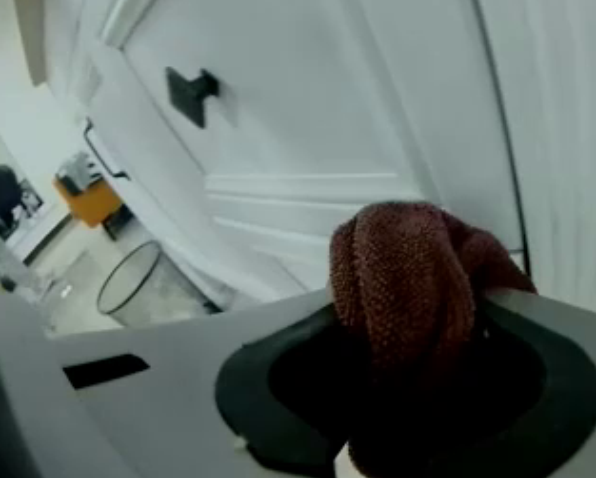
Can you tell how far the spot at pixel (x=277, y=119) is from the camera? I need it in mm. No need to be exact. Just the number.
137
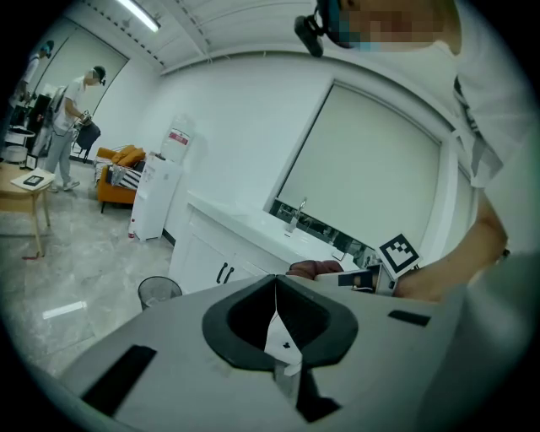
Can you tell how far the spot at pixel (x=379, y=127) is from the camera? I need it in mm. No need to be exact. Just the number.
982
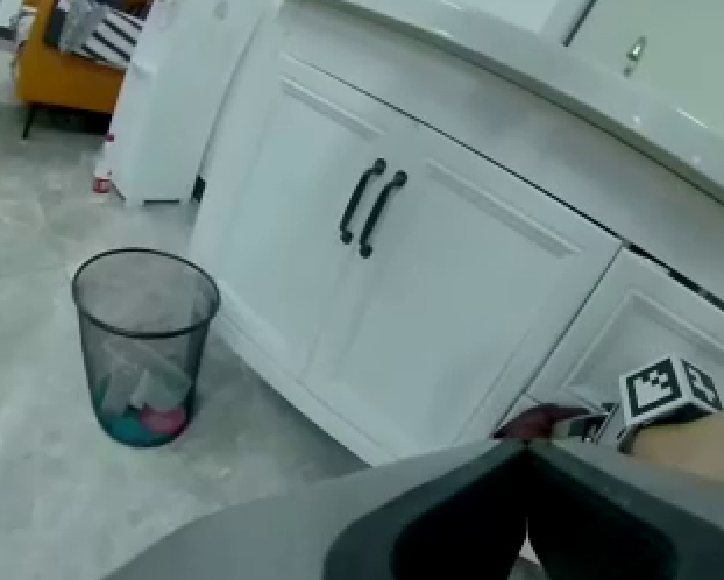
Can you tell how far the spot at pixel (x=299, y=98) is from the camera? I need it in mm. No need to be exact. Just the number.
521
